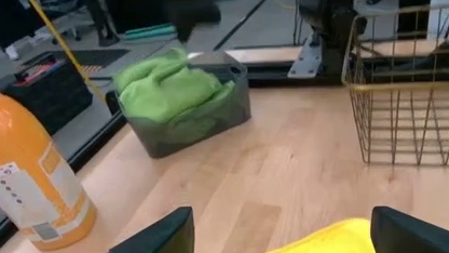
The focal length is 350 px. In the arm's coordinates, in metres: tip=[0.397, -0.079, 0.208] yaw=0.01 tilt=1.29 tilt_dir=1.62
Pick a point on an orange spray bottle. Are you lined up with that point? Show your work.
Orange spray bottle: at (11, 158)
Going straight down, the gripper lands: below the picture
Error right in the picture ≈ -0.269 m
Error up in the picture ≈ 0.212 m
Picture right, in the arm's axes = (cos(yaw), sin(yaw)) = (cos(0.01), sin(0.01)) = (1.000, 0.010)
Picture up, in the arm's axes = (-sin(yaw), cos(yaw)) = (-0.010, 1.000)
Move = error right × picture right + error up × picture up = -0.269 × (1.000, 0.010) + 0.212 × (-0.010, 1.000) = (-0.271, 0.209) m
New position = tip + move = (0.397, -0.079) + (-0.271, 0.209) = (0.126, 0.130) m
Distance to move = √((-0.271)² + 0.209²) = 0.342 m
Lined up (within 0.02 m)? 0.342 ≥ 0.02, so no
